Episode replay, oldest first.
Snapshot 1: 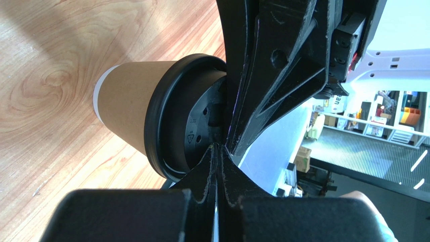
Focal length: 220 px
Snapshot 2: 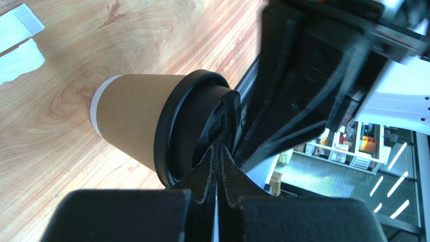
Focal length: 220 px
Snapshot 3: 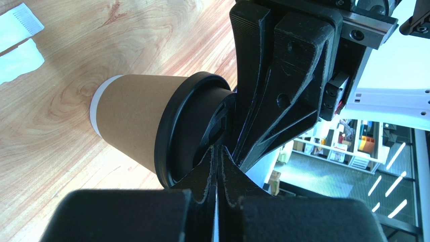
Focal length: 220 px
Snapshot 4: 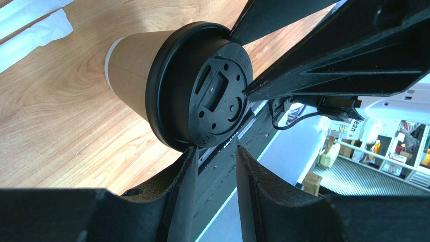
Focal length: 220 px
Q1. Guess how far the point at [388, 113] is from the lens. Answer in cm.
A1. approx. 34.2 cm

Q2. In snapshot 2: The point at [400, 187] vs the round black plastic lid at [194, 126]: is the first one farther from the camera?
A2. yes

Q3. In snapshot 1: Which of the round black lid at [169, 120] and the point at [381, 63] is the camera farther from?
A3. the point at [381, 63]

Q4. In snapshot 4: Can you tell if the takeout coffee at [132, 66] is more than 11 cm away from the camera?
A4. yes

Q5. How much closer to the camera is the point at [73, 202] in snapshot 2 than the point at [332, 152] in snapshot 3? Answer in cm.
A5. 417.7 cm

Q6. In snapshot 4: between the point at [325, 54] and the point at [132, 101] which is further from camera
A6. the point at [132, 101]

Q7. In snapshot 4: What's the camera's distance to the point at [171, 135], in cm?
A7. approx. 13.5 cm

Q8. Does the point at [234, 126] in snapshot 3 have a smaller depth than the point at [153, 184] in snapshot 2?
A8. yes

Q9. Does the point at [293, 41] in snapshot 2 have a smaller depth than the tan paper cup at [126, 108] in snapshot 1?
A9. yes

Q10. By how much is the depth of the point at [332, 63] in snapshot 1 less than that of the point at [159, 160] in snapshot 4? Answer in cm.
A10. 13.5 cm

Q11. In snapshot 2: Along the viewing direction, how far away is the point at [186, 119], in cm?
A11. approx. 12.9 cm

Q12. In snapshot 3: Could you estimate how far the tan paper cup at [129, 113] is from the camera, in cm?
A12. approx. 14.5 cm

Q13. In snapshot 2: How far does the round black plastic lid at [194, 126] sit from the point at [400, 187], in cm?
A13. approx. 514.1 cm

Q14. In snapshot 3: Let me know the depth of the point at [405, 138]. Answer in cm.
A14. approx. 414.0 cm

